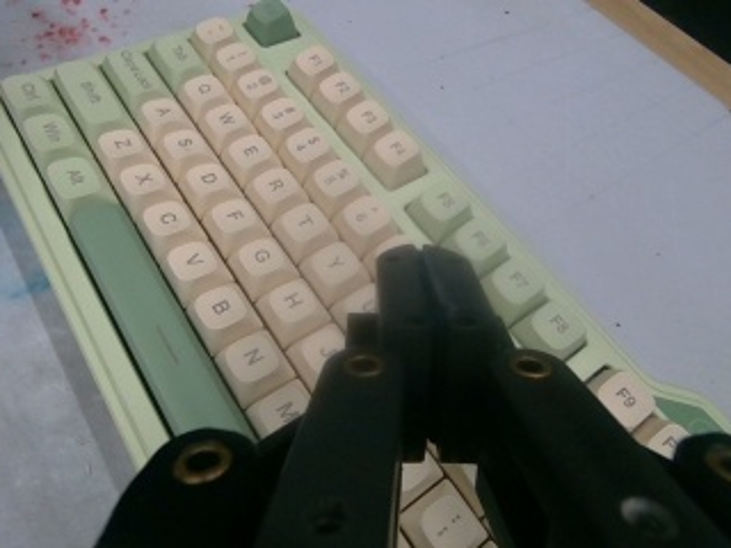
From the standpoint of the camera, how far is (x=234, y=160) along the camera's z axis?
181 mm

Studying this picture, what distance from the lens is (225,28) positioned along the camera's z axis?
0.697 feet

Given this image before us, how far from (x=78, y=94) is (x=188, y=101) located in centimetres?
3.9

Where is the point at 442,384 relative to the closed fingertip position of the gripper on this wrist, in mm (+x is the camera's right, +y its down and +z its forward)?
(1, 11, -32)

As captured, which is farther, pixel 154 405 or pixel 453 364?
pixel 154 405

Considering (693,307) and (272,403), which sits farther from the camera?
(693,307)

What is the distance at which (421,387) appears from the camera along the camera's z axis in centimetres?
8.2

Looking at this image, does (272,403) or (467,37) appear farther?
(467,37)

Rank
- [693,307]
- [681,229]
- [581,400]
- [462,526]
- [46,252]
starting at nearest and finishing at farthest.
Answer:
[581,400] → [462,526] → [46,252] → [693,307] → [681,229]

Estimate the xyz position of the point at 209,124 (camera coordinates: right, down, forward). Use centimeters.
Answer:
(-5.9, -5.6, 18.7)

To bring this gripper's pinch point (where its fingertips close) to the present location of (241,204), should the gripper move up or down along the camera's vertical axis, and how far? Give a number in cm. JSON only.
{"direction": "up", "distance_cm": 3.0}

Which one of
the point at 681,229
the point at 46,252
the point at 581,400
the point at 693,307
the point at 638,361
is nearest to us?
the point at 581,400

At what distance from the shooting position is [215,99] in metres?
0.195

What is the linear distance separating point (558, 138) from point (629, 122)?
0.179ft

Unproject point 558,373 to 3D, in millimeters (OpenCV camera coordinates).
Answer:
(28, 14, 71)

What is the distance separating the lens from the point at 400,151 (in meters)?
0.185

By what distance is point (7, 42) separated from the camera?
238mm

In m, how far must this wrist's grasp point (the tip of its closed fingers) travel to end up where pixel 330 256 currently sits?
0.057

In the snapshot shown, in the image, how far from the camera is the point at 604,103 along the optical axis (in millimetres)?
291

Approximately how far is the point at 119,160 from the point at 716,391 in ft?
0.799

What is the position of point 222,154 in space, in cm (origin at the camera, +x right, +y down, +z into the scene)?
(-5.3, -4.5, 18.5)

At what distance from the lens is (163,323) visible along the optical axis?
14.5 cm

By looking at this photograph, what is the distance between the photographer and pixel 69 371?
161mm

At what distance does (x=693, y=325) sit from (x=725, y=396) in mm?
32

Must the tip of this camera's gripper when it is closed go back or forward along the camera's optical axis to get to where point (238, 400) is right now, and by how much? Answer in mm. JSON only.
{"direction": "forward", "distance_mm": 29}

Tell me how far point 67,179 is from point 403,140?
11.7 cm

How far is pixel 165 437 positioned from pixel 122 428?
1.3 centimetres
